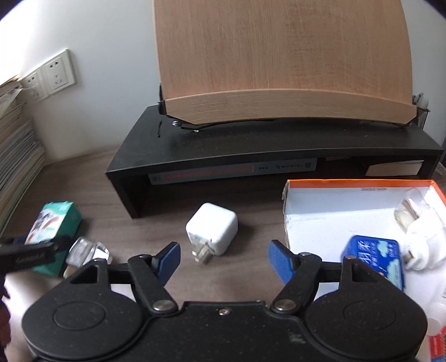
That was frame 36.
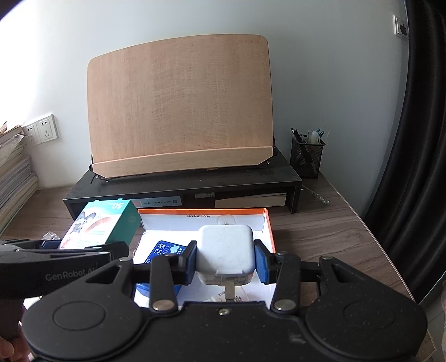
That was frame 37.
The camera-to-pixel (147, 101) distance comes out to 14.2 in.
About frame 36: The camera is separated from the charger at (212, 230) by 7.6 in.
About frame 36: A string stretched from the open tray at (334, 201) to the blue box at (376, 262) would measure 3.5 in.
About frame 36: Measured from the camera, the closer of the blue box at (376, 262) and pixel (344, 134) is the blue box at (376, 262).
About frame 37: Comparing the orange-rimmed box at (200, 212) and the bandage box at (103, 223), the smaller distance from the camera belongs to the bandage box.
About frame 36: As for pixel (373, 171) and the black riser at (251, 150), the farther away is pixel (373, 171).
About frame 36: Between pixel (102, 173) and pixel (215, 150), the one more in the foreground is pixel (215, 150).
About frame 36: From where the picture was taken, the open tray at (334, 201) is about 8.2 in away.
